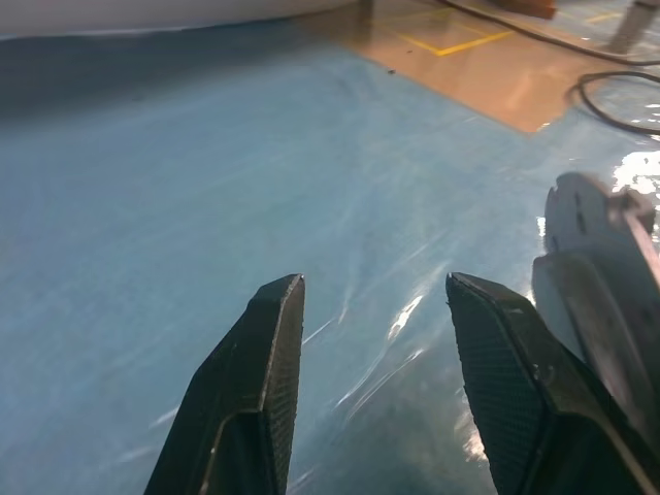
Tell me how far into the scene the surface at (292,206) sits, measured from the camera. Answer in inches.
Maybe 8.8 in.
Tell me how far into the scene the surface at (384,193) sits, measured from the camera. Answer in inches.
Maybe 9.7 in.
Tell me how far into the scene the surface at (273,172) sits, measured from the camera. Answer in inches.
Maybe 9.6 in.
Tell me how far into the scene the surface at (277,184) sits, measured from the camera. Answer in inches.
Maybe 9.4 in.
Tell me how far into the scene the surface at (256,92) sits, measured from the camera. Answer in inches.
Maybe 12.7 in.
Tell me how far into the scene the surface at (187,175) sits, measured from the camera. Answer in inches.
Maybe 9.1 in.
